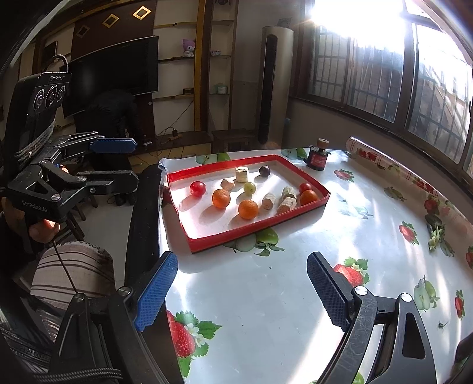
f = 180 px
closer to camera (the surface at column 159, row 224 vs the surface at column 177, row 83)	The surface at column 159, row 224.
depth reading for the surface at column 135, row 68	1269 mm.
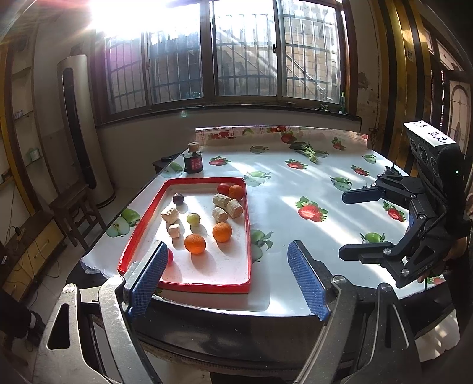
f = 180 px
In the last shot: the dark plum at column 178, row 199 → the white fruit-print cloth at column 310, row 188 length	342 mm.
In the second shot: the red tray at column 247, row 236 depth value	295 mm.
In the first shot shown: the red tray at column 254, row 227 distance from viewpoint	277 mm.
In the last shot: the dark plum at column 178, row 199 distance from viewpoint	410 mm.
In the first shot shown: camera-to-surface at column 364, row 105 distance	1286 mm.
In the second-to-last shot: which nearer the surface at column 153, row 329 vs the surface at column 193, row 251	The surface at column 153, row 329.
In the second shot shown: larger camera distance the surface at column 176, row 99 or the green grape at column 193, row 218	The surface at column 176, row 99.
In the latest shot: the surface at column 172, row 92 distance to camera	1609 mm.
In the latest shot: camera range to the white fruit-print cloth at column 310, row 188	456 mm.
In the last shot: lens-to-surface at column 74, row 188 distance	1206 mm.
